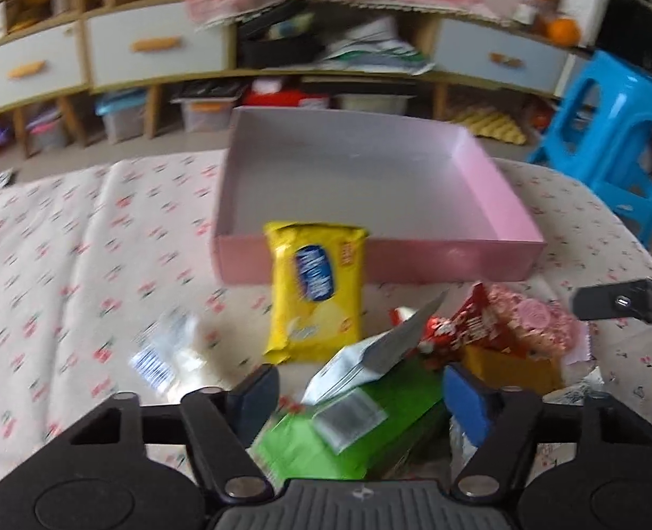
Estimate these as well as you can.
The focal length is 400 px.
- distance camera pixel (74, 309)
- Estimated at 24.7 centimetres.
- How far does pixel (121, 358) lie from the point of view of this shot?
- The camera is 22.7 centimetres from pixel (121, 358).
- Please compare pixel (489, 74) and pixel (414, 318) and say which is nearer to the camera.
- I'd say pixel (414, 318).
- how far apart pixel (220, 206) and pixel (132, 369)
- They're about 12.6 centimetres apart.
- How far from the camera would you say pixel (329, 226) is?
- I'd estimate 23.5 centimetres.
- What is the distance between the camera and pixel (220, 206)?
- That's 27.2 centimetres.
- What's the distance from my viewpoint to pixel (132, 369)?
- Approximately 22.3 centimetres.
